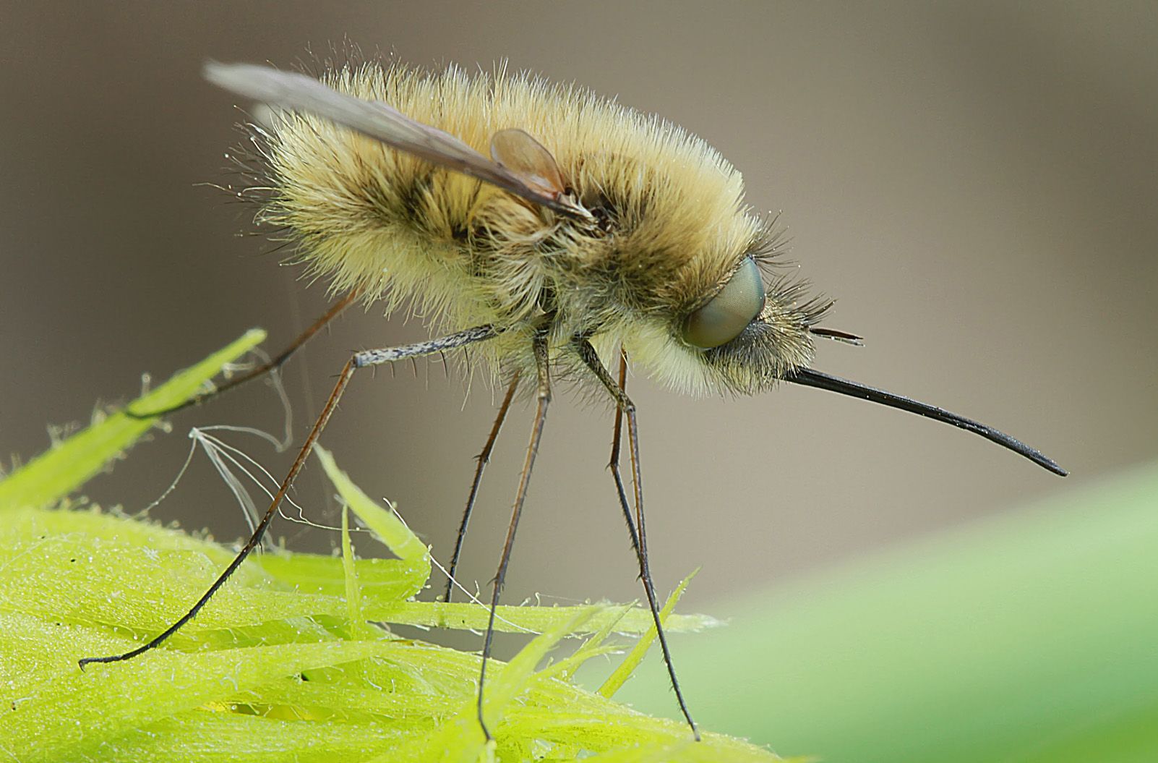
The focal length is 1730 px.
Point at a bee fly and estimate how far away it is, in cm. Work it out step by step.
Pixel: (533, 258)
Edge pixels: (206, 71), (1061, 474)
Apparent size = √((1061 − 206)² + (474 − 71)²) = 945 px
Real size ≈ 1.6 cm
Distance = focal length × real size ÷ apparent size = 1730 × 1.6 ÷ 945 = 2.9 cm
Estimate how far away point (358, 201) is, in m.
0.029
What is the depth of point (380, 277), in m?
0.030
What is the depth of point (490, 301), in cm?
3.0
